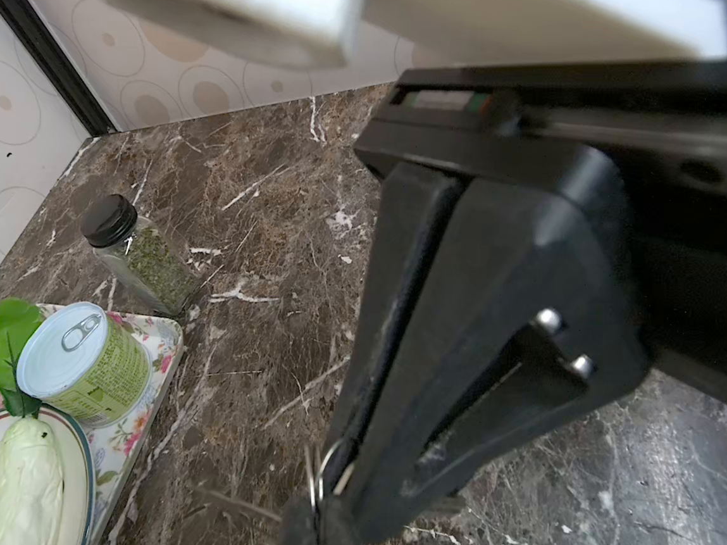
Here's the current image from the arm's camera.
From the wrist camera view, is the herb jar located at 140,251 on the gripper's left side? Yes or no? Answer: Yes.
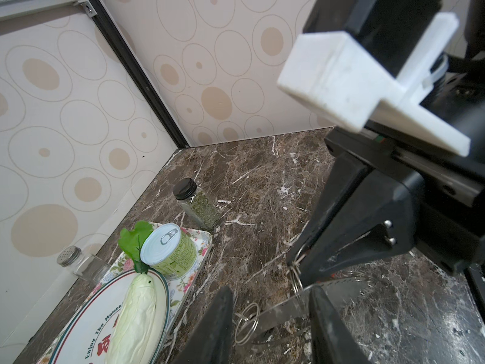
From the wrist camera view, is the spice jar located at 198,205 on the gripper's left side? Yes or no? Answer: Yes.
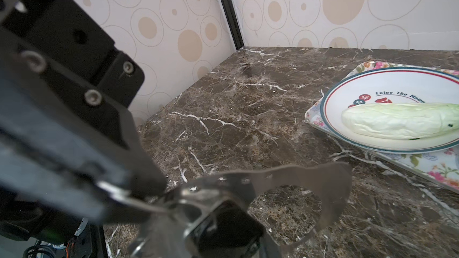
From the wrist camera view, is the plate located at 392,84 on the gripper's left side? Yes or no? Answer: No.
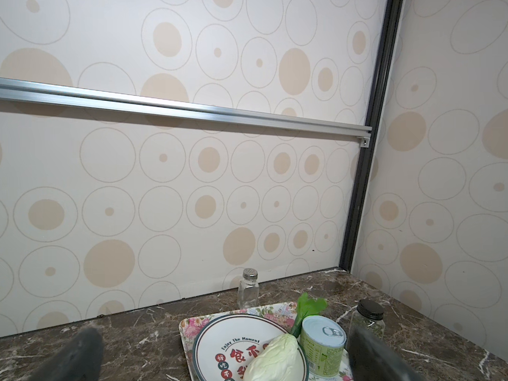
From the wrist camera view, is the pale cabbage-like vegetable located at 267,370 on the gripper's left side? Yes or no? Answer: No.
